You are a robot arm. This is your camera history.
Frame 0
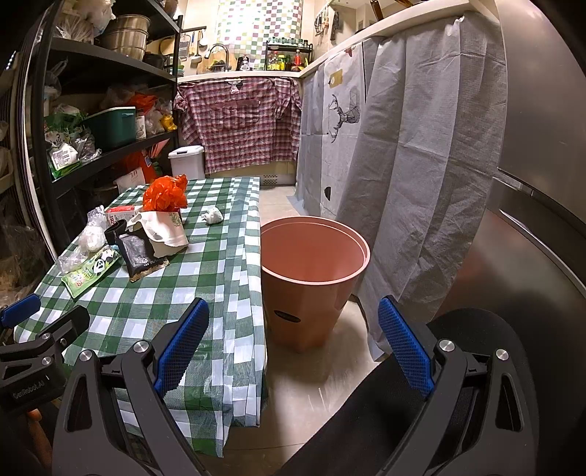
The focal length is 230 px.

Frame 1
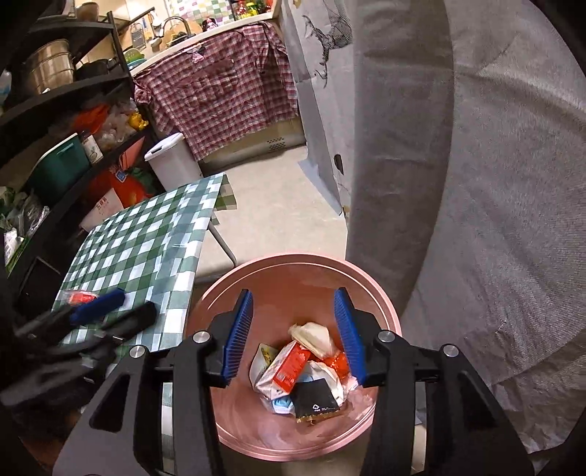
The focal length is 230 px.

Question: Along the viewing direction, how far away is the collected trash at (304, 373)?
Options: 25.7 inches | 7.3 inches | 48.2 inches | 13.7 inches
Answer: 13.7 inches

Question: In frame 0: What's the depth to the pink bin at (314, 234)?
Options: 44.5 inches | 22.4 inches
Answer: 22.4 inches

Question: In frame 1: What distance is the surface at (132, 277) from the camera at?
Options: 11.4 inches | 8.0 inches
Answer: 11.4 inches

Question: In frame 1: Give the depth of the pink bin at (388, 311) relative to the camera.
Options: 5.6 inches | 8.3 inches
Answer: 8.3 inches

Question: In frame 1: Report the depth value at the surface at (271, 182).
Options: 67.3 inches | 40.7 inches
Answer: 40.7 inches

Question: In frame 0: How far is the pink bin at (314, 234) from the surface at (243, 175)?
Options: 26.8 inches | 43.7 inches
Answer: 43.7 inches

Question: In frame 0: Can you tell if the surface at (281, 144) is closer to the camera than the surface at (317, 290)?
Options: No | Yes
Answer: No

